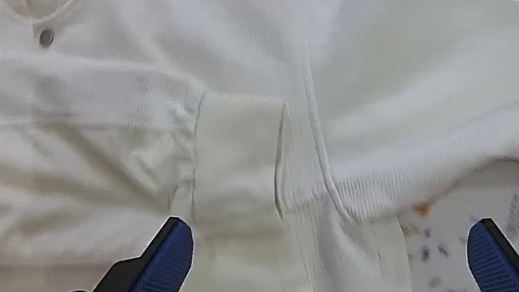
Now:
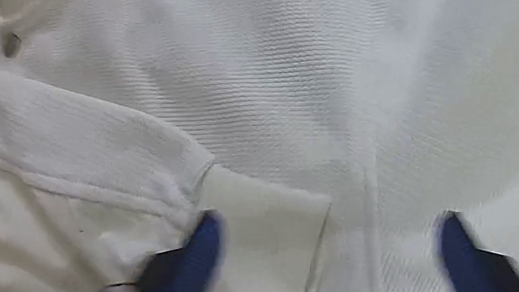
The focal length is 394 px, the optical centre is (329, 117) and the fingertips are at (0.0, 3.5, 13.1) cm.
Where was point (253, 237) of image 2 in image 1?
[237, 133]
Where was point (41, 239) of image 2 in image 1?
[84, 168]
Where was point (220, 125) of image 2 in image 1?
[208, 66]
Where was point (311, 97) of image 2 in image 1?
[266, 43]
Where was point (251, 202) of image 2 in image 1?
[234, 111]
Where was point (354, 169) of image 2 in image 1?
[298, 82]
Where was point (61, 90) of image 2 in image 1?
[96, 60]
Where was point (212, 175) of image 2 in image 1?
[207, 98]
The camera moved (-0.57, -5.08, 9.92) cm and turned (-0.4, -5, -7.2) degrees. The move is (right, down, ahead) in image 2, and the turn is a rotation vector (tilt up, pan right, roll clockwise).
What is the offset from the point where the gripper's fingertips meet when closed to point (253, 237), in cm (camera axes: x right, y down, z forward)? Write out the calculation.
In image 1: (237, 133)
Lens distortion: small
Without the rotation = (237, 133) rotated by (0.4, 5, 7.2) degrees = (271, 121)
Disparity in y = 121 - 237 = -116 px
Pixels from centre = 121 - 117 = 4 px
Depth = (focal length × move down - pixels from centre × move ahead) / disparity = (394 × (-5.08) - 4 × 9.92) / (-116) = (-2001.52 - 39.68) / (-116) = -2041.2 / (-116) = 17.6 cm
Right of the camera ≈ -3.6 cm
Down from the camera ≈ 5.6 cm
From the fingertips = (right, down, depth) - fingertips = (-3.6, 5.6, 17.6) - (0.0, 3.5, 13.1) = (-3.6, 2.1, 4.5) cm
If I closed now, would that point be between the fingertips? no
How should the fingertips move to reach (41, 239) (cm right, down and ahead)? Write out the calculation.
In image 1: (84, 168)
Lens distortion: too large to triangulate
Depth by eye ≈ 16.0 cm
Right of the camera ≈ -15.3 cm
Down from the camera ≈ 6.4 cm
From the fingertips = (right, down, depth) - fingertips = (-15.3, 6.4, 16.0) - (0.0, 3.5, 13.1) = (-15.3, 2.9, 2.9) cm
If I closed now, would that point be between the fingertips? no
